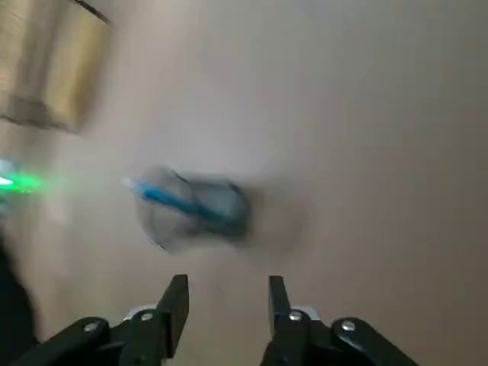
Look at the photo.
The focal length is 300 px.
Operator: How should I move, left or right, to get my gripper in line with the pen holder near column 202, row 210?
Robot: Left
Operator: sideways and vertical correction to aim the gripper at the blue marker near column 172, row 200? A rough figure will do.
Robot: Left 8 cm, up 1 cm
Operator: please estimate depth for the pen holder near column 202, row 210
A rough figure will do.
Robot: Roughly 38 cm
